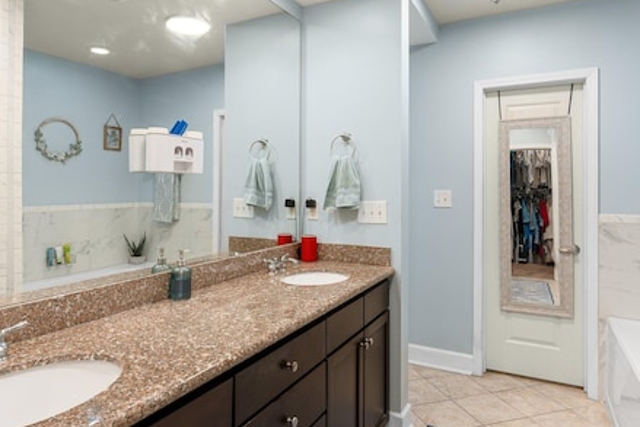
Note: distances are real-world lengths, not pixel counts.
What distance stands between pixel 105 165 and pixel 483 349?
8.96 feet

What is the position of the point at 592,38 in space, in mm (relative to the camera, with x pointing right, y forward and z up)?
(1700, 2658, 1096)

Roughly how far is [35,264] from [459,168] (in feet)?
8.50

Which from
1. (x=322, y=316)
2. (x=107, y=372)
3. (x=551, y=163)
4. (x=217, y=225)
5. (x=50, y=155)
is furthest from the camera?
(x=551, y=163)

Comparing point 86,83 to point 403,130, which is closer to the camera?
point 86,83

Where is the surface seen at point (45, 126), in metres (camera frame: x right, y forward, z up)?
(-0.83, 1.29, 0.27)

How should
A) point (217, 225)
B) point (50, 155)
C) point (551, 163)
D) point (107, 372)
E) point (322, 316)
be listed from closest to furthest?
point (107, 372)
point (50, 155)
point (322, 316)
point (217, 225)
point (551, 163)

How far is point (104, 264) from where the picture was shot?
59.0 inches

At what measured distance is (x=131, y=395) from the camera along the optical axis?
34.1 inches

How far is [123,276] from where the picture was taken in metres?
1.56

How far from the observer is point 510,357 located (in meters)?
3.10

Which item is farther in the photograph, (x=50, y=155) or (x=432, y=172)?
(x=432, y=172)

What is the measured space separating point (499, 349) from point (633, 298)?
890 mm

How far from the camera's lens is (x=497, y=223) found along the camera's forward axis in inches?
120

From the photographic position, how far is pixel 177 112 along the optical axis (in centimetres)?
174

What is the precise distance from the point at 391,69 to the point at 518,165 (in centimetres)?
127

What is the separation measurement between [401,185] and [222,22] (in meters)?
1.22

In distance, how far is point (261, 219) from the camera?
236 cm

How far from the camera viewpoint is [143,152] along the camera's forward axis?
1.60 m

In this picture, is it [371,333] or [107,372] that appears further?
[371,333]

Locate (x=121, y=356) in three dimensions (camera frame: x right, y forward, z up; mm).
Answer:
(-484, 1079, -345)

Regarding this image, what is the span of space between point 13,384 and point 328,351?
965 mm

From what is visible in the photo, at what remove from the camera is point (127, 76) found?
4.98 ft
